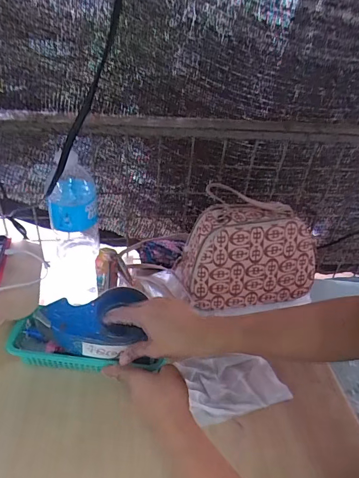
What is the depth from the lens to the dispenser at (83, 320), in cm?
51.3
